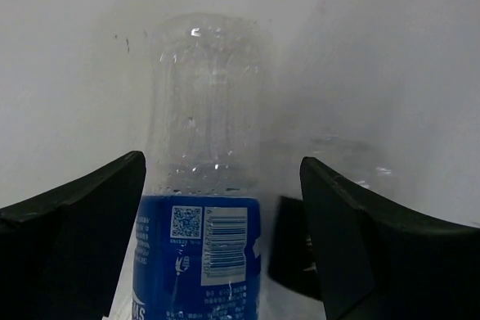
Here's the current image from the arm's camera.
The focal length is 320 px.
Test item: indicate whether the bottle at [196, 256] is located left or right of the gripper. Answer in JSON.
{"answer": "left"}
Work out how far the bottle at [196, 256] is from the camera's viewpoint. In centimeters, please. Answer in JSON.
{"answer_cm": 14.1}
